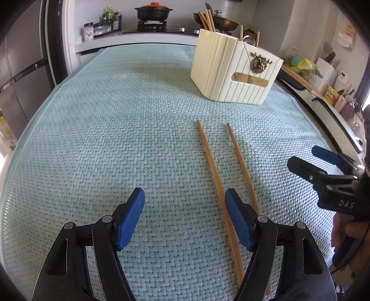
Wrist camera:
Checking pixel (114, 92) against the teal woven mat at (115, 129), the farther from the camera turns out to be pixel (114, 92).
Taking depth into account, the cream utensil holder at (233, 69) and pixel (114, 92) are 22.0 centimeters apart.
The segment joining pixel (225, 177) and the teal woven mat at (115, 129) has a length of 15.2 centimeters.
In this image, the depth of pixel (254, 194) is roughly 14.1 centimeters.
The distance between the camera and the cream utensil holder at (233, 69) comes out to 19.9 centimeters.
From the viewpoint, pixel (225, 177) is farther than pixel (182, 217) by approximately 3.4 centimeters.
The camera sees pixel (293, 221) at a depth of 12.7 centimeters.
